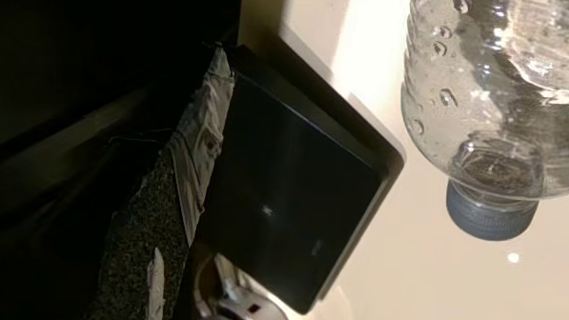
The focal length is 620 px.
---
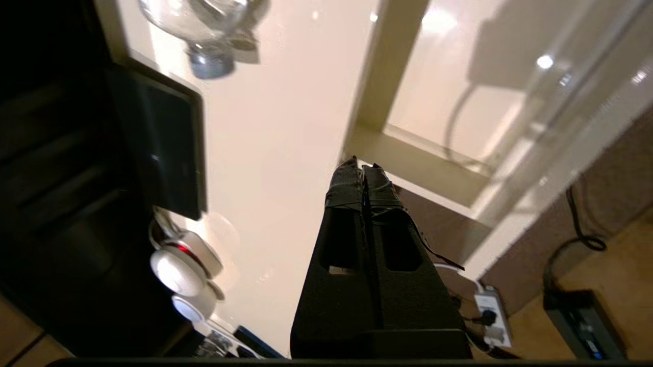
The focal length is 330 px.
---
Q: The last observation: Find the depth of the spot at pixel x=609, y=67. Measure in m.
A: 0.204 m
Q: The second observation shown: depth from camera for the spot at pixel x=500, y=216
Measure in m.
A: 0.270 m
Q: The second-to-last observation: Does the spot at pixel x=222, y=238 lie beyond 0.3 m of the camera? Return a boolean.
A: true
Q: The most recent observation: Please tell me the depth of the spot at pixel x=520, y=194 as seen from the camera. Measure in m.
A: 0.252 m
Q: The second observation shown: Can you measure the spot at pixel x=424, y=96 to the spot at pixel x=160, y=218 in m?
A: 0.427 m
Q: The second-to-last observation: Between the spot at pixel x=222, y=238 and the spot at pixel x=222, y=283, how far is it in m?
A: 0.131 m
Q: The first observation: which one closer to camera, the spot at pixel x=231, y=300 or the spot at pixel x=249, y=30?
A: the spot at pixel x=249, y=30
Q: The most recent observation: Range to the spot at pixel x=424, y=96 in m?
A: 0.349 m
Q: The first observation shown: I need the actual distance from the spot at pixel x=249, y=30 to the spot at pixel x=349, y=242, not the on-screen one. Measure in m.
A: 0.124 m
